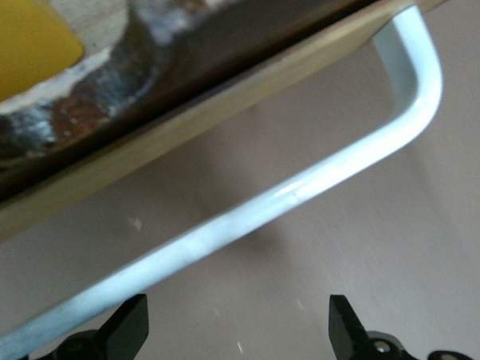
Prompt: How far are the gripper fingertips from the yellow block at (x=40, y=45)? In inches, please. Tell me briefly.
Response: Distance from the claw tips to the yellow block at (x=40, y=45) is estimated at 6.5 in.

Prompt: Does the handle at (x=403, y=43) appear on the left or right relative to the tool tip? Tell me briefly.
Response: The lateral correction needed for the handle at (x=403, y=43) is to the right.

